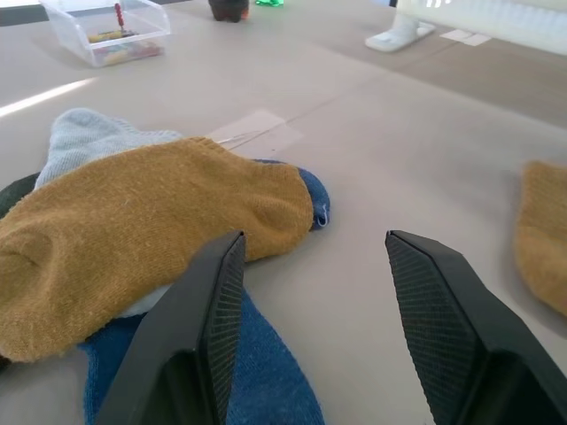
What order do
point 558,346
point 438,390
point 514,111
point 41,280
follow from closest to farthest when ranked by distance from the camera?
point 438,390 < point 41,280 < point 558,346 < point 514,111

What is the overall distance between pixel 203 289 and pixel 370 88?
14.18 inches

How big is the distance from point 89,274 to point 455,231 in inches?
7.86

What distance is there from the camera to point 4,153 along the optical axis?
0.845ft

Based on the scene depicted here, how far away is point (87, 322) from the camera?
12.1cm

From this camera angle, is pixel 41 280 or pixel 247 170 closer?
pixel 41 280

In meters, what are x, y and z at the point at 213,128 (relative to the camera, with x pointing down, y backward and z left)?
(-0.074, -0.300, 0.060)

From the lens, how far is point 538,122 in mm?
339

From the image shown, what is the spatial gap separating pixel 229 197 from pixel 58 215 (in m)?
0.076

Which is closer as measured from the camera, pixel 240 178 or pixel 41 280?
pixel 41 280

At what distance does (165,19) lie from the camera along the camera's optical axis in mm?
407

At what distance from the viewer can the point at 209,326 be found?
0.064 meters

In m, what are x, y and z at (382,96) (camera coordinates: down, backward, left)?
(-0.124, -0.365, -0.104)

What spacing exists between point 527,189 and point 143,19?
18.22 inches

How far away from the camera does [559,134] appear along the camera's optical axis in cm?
32.4

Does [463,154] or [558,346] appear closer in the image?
[558,346]

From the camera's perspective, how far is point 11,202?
19.7 cm

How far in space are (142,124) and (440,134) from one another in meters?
0.262

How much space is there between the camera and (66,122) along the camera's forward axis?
234 millimetres

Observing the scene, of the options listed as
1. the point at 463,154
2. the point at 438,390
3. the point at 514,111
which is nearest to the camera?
the point at 438,390

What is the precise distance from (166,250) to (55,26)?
0.413 m

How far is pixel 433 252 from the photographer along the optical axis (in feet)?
0.261

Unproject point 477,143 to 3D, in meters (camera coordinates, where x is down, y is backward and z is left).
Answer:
(-0.062, -0.300, -0.169)
